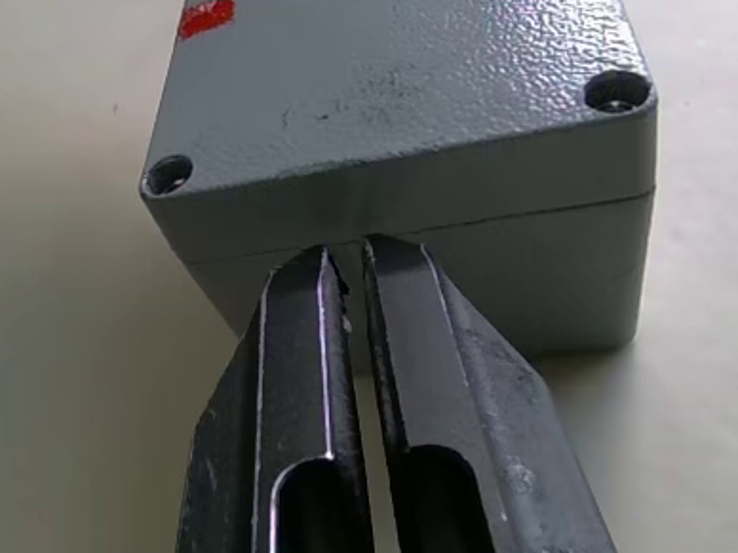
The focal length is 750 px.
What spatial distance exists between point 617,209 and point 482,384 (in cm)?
4.2

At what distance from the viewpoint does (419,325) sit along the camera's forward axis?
0.081m

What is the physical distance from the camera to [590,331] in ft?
0.410

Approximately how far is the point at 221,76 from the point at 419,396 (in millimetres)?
68

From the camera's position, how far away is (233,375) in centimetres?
8.0

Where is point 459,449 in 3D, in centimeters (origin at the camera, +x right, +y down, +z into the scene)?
(0.7, 1.5, 6.5)

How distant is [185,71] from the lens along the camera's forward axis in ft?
0.390

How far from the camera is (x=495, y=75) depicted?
3.89 inches

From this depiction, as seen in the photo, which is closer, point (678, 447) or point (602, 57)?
point (602, 57)

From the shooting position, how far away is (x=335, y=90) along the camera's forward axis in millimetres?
105

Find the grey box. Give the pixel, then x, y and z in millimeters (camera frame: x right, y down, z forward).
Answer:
(527, 259), at (23, -3, 111)

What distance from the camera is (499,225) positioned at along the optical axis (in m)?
0.105

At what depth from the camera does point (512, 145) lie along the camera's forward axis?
0.092 m

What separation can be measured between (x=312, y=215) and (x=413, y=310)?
2.6 cm

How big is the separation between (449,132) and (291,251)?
30 millimetres

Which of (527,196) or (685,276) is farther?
(685,276)

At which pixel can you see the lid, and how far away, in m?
(406, 29), 0.110 m

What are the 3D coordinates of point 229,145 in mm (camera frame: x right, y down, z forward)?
(-20, -19, 104)

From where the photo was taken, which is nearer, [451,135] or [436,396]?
[436,396]
